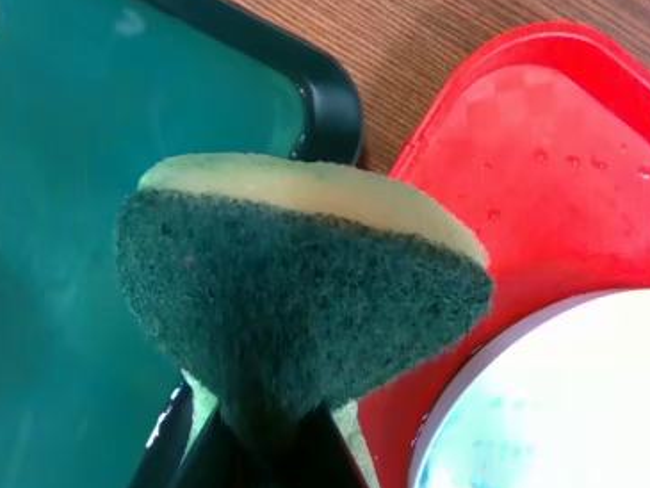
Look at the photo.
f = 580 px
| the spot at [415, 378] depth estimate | 10 inches |
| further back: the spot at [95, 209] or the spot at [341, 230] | The spot at [95, 209] |
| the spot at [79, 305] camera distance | 8 inches |
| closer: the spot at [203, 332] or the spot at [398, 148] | The spot at [203, 332] |
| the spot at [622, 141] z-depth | 10 inches |
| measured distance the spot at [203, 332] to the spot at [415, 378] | 7 inches |
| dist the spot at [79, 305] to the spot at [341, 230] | 6 inches |
